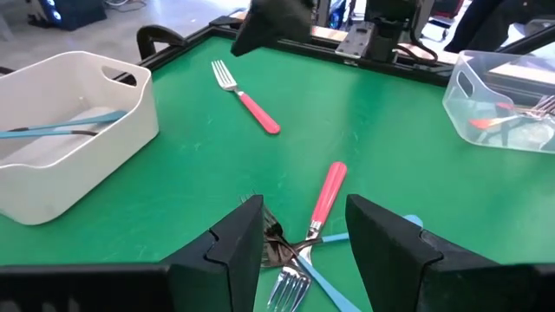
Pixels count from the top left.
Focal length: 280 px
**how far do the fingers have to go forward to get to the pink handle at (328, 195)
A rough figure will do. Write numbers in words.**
seven inches

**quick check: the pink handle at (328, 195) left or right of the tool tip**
right

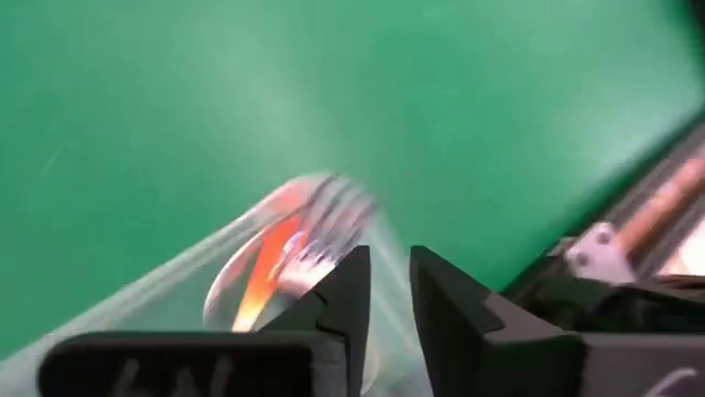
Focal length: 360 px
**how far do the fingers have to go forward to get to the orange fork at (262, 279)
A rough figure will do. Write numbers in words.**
three inches

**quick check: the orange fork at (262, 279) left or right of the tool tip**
left

